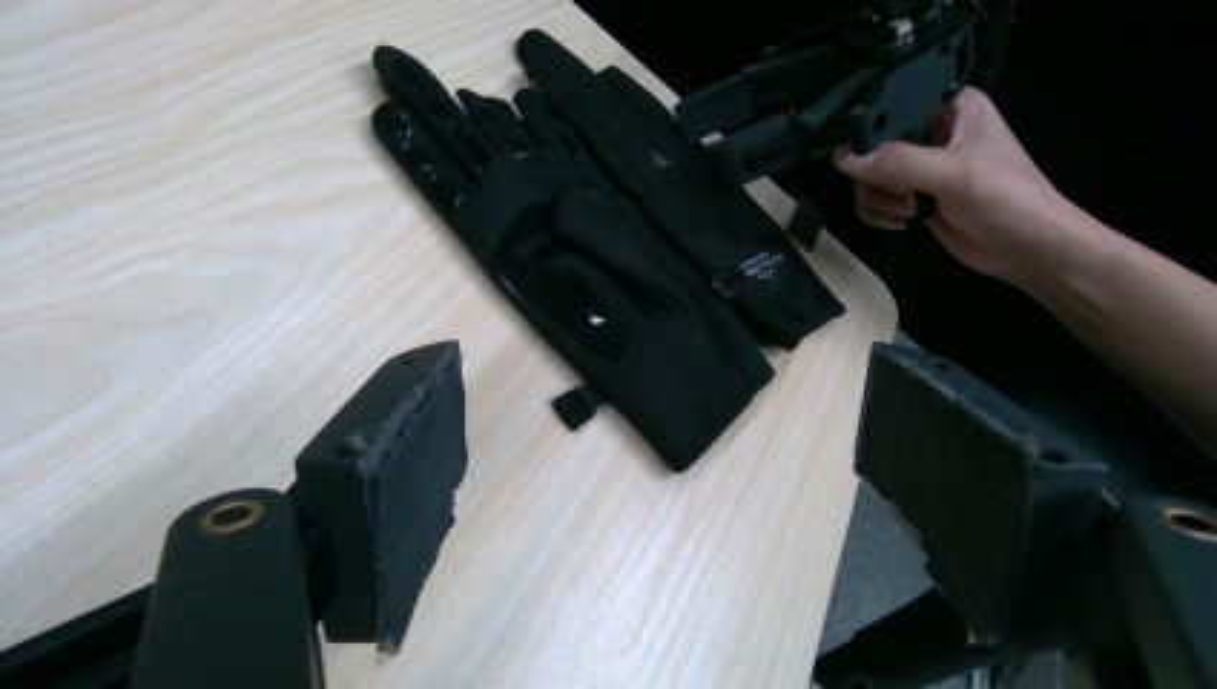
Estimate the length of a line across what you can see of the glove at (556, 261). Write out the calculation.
Physical size ≈ 21.0 cm
Edge pixels: (375, 55), (712, 439)
Size in the image = √((712 − 375)² + (439 − 55)²) = 511 px
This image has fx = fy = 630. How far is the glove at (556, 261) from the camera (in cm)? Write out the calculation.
Depth = focal length × physical size / size in the image = 630 × 21.0 / 511 = 25.9 cm
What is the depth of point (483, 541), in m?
0.19
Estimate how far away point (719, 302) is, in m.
0.28
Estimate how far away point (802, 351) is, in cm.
32.1
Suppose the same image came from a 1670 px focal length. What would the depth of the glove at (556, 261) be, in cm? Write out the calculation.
Depth = focal length × physical size / size in the image = 1670 × 21.0 / 511 = 68.6 cm
